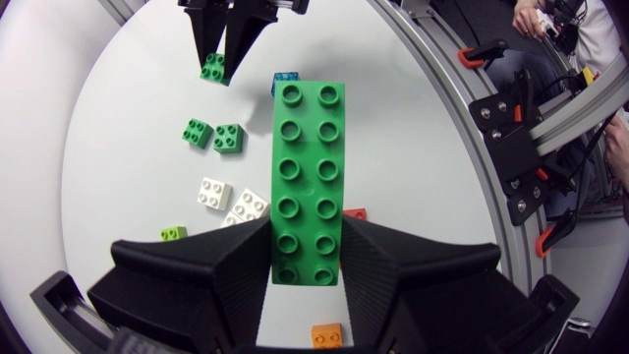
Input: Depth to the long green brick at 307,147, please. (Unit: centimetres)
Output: 9.2 centimetres.
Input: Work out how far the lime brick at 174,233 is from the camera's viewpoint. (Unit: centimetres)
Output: 23.1 centimetres.
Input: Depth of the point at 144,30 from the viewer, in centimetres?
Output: 41.9 centimetres.
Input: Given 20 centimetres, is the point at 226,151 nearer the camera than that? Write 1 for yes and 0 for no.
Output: 0
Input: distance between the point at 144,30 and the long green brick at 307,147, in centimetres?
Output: 64.8 centimetres.
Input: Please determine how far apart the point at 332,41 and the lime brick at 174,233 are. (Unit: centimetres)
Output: 34.4 centimetres.
